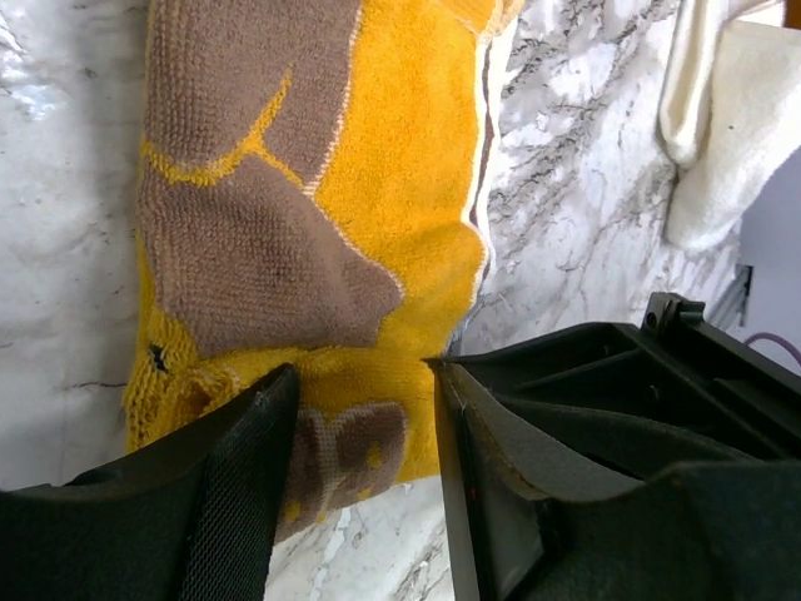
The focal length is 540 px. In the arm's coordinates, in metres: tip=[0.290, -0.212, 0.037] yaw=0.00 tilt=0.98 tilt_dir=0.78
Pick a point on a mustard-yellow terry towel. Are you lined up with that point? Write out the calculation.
Mustard-yellow terry towel: pixel (313, 249)
Spot straight below the gripper: (356, 372)
Gap right in the picture ~ -0.011 m
Gap up in the picture ~ 0.035 m
Picture right, in the arm's axes = (cos(yaw), sin(yaw)) = (cos(0.00), sin(0.00)) = (1.000, 0.000)
Picture up, in the arm's axes = (-sin(yaw), cos(yaw)) = (0.000, 1.000)
Move = gap right * picture right + gap up * picture up = -0.011 * (1.000, 0.000) + 0.035 * (0.000, 1.000) = (-0.011, 0.035) m
New position = tip + move = (0.290, -0.212) + (-0.011, 0.035) = (0.279, -0.177) m
Distance to move = sqrt((-0.011)**2 + 0.035**2) = 0.037 m
Lined up (within 0.02 m)? 0.037 >= 0.02, so no
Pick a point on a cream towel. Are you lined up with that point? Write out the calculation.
Cream towel: pixel (755, 90)
Spot straight below the gripper: (356, 372)
Gap right in the picture ~ 0.356 m
Gap up in the picture ~ 0.107 m
Picture right, in the arm's axes = (cos(yaw), sin(yaw)) = (cos(0.00), sin(0.00)) = (1.000, 0.000)
Picture up, in the arm's axes = (-sin(yaw), cos(yaw)) = (0.000, 1.000)
Move = gap right * picture right + gap up * picture up = 0.356 * (1.000, 0.000) + 0.107 * (0.000, 1.000) = (0.356, 0.107) m
New position = tip + move = (0.290, -0.212) + (0.356, 0.107) = (0.646, -0.105) m
Distance to move = sqrt(0.356**2 + 0.107**2) = 0.372 m
Lined up (within 0.02 m)? 0.372 >= 0.02, so no
